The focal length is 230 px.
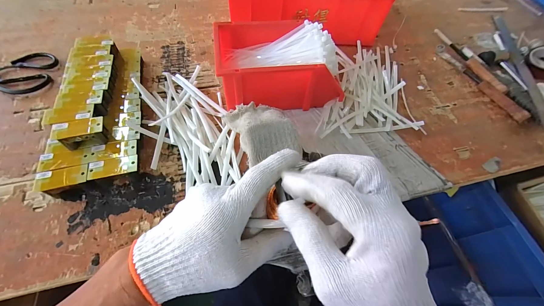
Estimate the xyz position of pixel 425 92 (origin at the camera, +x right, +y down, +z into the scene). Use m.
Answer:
(0.378, -0.149, 0.575)

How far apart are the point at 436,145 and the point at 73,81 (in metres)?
0.71

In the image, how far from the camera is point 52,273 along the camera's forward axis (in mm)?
321

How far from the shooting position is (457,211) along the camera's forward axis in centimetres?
64.0

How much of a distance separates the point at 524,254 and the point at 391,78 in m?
0.48

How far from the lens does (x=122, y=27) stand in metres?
0.63

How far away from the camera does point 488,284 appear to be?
0.58m

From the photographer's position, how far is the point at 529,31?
791 millimetres

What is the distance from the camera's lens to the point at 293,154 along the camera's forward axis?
0.22m

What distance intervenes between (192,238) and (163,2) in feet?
2.57

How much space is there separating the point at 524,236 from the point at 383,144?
363 mm

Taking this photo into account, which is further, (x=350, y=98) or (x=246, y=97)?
(x=350, y=98)

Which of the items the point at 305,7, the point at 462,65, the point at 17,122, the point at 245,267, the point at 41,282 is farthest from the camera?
the point at 462,65

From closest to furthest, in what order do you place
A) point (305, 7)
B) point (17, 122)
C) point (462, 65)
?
point (17, 122) < point (305, 7) < point (462, 65)

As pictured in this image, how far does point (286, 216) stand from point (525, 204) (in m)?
0.67

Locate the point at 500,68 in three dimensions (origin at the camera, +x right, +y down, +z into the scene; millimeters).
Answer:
(636, -236, 652)

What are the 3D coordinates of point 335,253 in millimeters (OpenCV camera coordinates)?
(46, 73, 168)

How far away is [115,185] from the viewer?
1.279 feet

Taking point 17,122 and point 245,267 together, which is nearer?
point 245,267

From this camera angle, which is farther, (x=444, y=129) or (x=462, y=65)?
(x=462, y=65)

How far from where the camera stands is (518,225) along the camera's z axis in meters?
0.50

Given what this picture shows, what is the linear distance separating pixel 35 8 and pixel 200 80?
0.55m

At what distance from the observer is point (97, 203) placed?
373 millimetres
